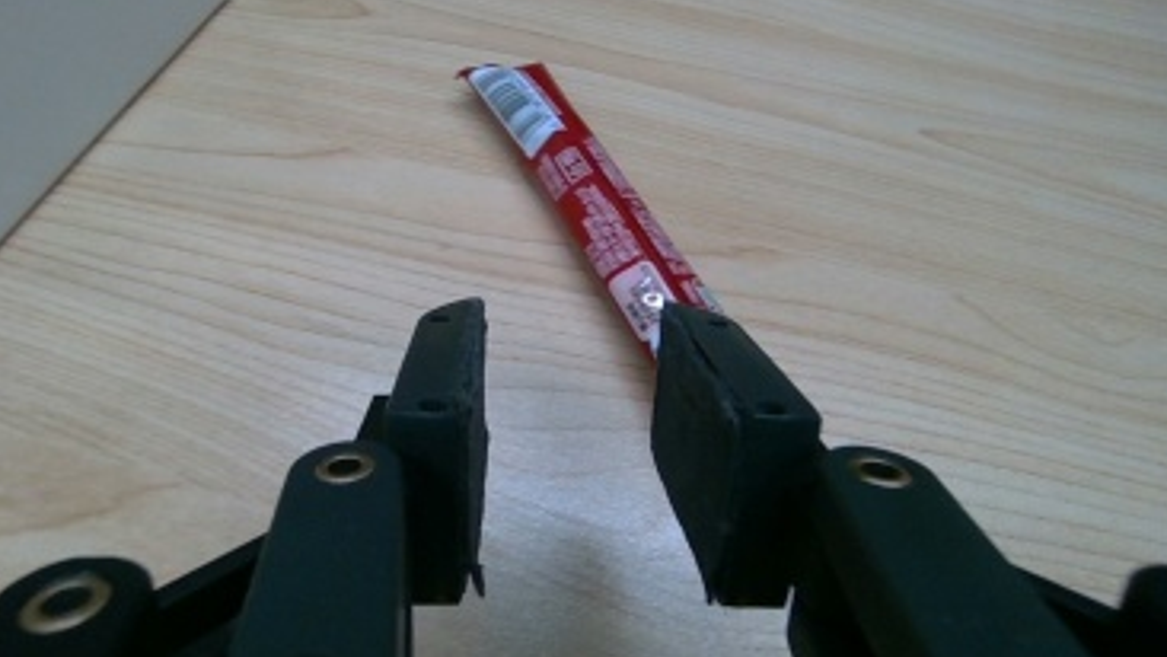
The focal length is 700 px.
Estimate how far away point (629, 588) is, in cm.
12.6
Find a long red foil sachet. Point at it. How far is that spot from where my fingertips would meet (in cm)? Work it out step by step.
Where the fingertips would meet: at (570, 378), depth ~ 11.2 cm
Long red foil sachet: at (591, 196), depth ~ 16.1 cm
Ahead = object depth - fingertip depth = 16.1 - 11.2 = 4.9 cm
Right of the fingertips ~ 0.9 cm
Down from the fingertips ~ -3.9 cm
Straight-line distance = sqrt(ahead**2 + right**2 + down**2) = sqrt(4.9**2 + 0.9**2 + (-3.9)**2) = 6.3 cm
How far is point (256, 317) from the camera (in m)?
0.154
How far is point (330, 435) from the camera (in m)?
0.139
